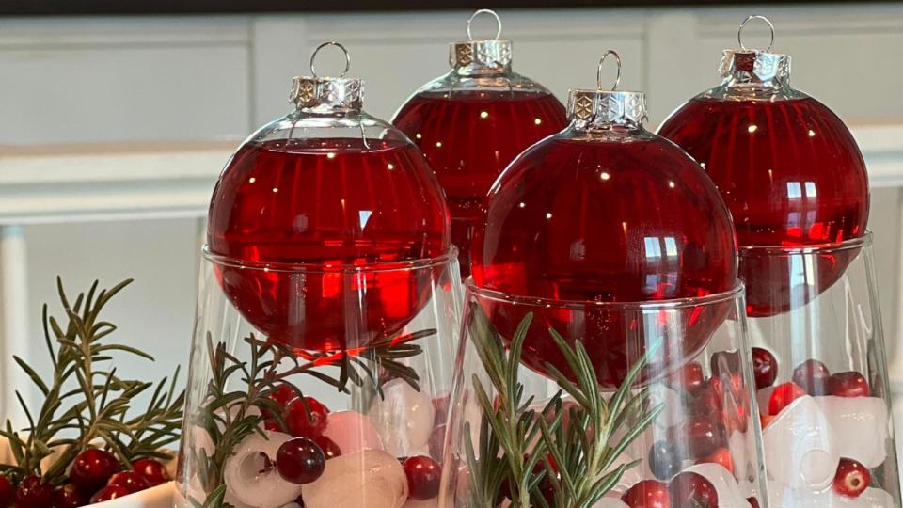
Jaw opening for the silver ornament cap at (607, 103)?
That'd be about 2.4 centimeters.
How wide is the red glass ornament at (605, 240) from the gripper's point of view?
I'd say 7.8 centimeters.
Estimate the fresh cranberry at (699, 436)'s real width, not how big it looks in the image.
Somewhere near 1.7 centimeters.
